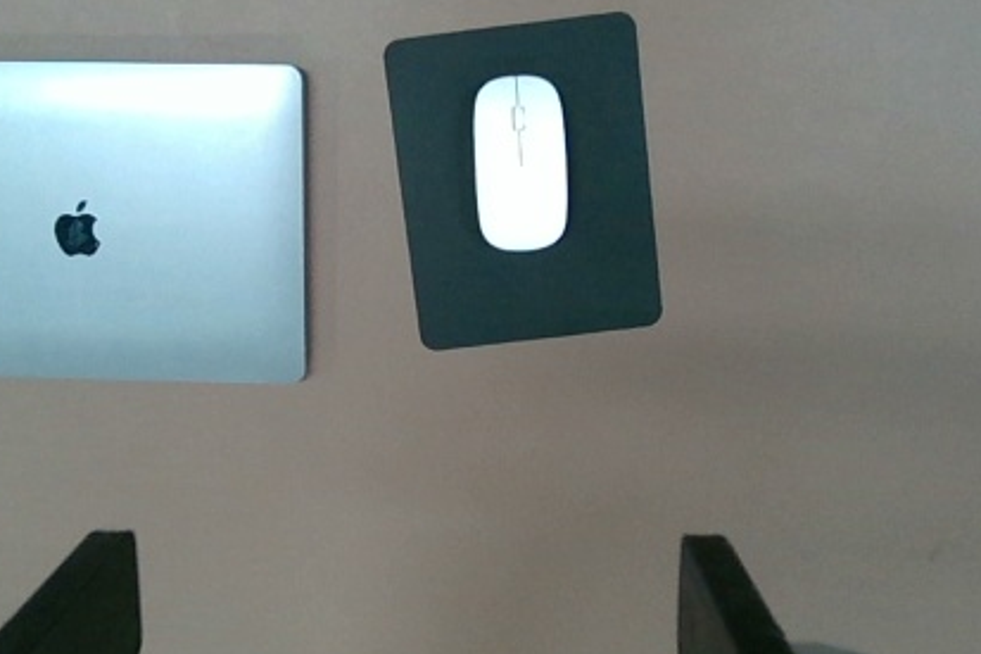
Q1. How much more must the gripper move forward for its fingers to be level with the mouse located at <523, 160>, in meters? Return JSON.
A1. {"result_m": 0.43}

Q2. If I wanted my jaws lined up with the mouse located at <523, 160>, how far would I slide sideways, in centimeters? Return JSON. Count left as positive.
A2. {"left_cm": -5}

